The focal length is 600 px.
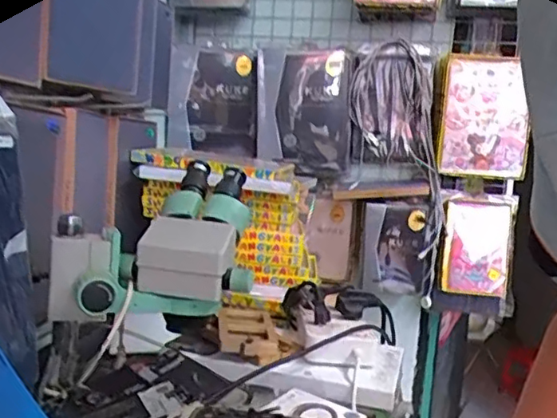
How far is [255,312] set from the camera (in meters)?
0.93

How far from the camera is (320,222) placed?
1461mm

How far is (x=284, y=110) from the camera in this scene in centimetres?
144.0

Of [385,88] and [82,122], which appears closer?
[82,122]

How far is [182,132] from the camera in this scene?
4.564ft

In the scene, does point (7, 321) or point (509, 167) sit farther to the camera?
point (509, 167)

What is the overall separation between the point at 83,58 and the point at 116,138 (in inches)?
8.15

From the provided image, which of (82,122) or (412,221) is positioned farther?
(412,221)

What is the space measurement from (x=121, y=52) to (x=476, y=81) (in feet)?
2.63

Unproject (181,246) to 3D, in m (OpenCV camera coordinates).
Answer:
(-0.122, 0.048, 0.746)

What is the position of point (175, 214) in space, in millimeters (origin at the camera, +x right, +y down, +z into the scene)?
(-134, 8, 777)

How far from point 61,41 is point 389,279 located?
95.7 cm

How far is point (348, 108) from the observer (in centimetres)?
137.5

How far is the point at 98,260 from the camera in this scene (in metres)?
0.74

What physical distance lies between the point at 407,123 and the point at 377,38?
217 millimetres

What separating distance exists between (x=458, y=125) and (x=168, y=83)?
2.103ft

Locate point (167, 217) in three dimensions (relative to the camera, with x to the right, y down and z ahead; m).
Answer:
(-0.144, 0.011, 0.769)

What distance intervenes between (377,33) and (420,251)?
533 mm

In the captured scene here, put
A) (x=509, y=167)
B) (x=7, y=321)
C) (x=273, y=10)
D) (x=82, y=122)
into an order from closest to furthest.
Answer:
(x=7, y=321) → (x=82, y=122) → (x=509, y=167) → (x=273, y=10)

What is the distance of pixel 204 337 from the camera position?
2.680 feet

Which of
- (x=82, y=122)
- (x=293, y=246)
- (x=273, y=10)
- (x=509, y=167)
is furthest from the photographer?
(x=273, y=10)

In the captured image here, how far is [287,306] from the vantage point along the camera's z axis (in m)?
0.94

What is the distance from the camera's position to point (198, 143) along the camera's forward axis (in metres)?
1.46
